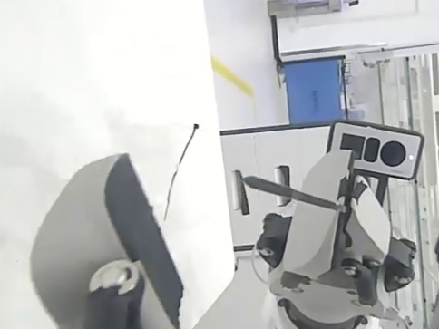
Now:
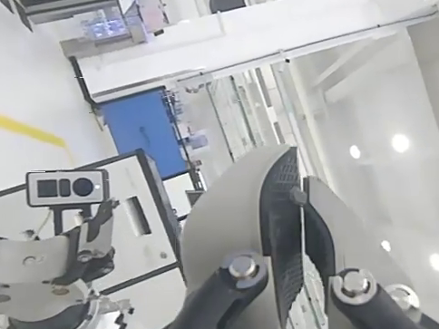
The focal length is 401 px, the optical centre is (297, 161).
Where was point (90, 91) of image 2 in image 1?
[280, 49]
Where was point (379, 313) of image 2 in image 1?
on the gripper
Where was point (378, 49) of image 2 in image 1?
out of view
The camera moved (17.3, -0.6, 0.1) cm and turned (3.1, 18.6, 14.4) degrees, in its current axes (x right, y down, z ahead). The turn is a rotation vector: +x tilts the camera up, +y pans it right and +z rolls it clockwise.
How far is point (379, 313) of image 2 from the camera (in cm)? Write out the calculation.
Same point in image 1: it moves with the camera, so can't triangulate
Depth by eye ≈ 8.1 cm
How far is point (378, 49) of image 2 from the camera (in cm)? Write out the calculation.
Same point in image 1: out of view, so can't triangulate
Depth by eye ≈ 404.5 cm
